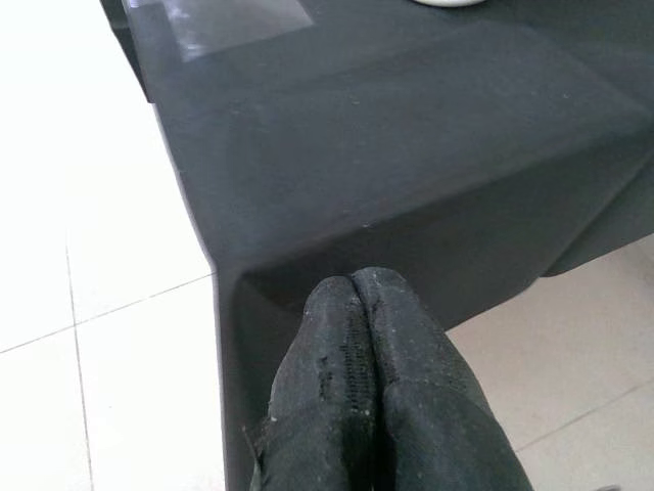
What distance separates the point at [400, 328] from the camera? Answer: 64 mm
Can you tell if the point at [330, 355] is more than 40 mm away from the camera? Answer: yes
From the camera, how far is the point at [107, 410]? Answer: 683 mm
Could you estimate how far the point at [351, 295] is from the camera? Answer: 75 mm
